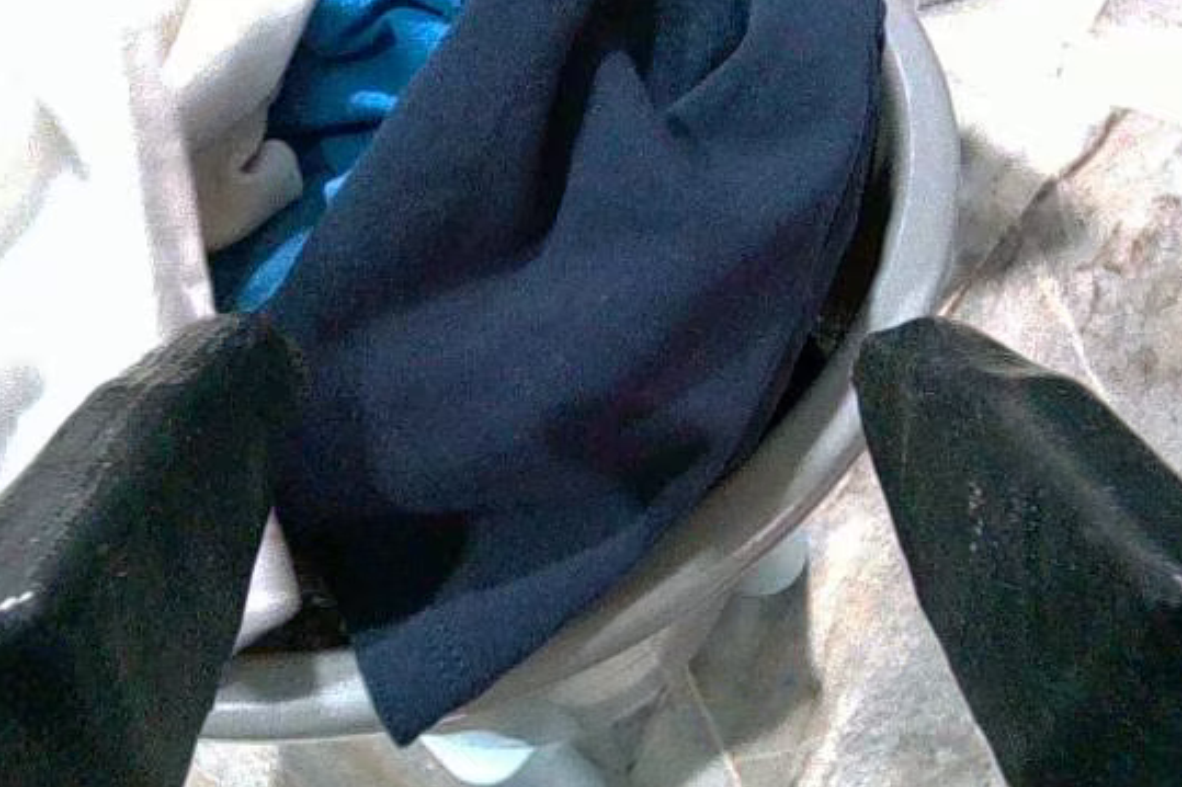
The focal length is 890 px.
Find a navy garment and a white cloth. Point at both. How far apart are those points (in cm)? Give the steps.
Navy garment: pixel (551, 303), depth ≈ 14.5 cm
White cloth: pixel (77, 12), depth ≈ 14.3 cm
Difference across the image ≈ 9.1 cm
Depth difference = 14.5 − 14.3 = 0.2 cm
Straight-line distance = √(difference across the image² + depth difference²) = √(9.1² + 0.2²) = 9.1 cm
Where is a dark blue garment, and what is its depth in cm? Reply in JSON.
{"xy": [389, 1], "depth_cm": 17.1}
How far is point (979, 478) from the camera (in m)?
0.079
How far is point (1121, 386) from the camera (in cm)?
76.7
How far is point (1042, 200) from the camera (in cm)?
87.3
